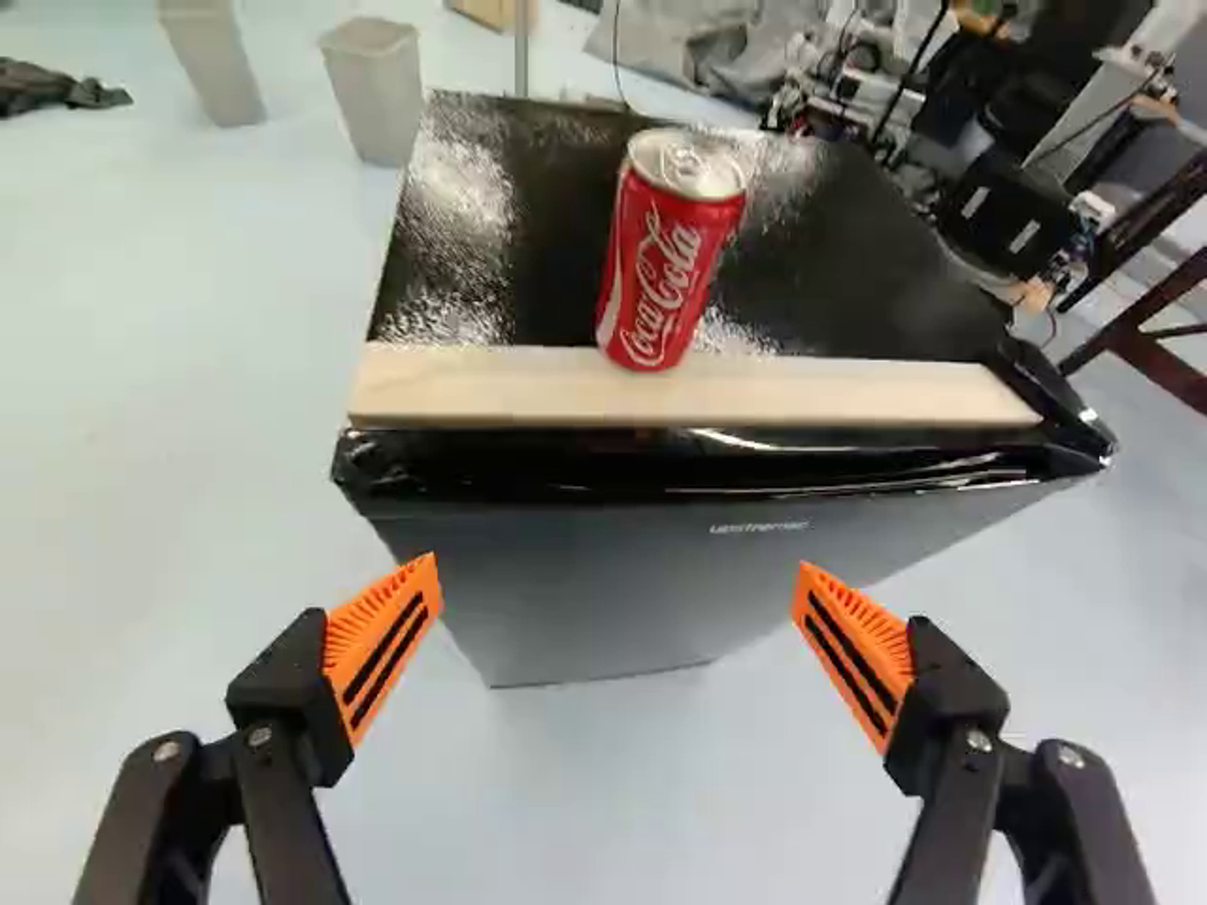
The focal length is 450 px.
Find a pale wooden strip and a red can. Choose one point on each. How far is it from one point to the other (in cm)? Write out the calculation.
Pale wooden strip: at (491, 381), depth ≈ 25.2 cm
Red can: at (670, 257), depth ≈ 20.5 cm
Offset in the image plane ≈ 10.6 cm
Depth offset = 25.2 - 20.5 = 4.7 cm
Distance = sqrt(offset in the image plane^2 + depth offset^2) = sqrt(10.6^2 + 4.7^2) = 11.6 cm
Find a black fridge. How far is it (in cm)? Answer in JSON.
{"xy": [625, 564], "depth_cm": 34.0}
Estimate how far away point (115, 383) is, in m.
1.038
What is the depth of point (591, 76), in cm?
250.2
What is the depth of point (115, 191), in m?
1.403
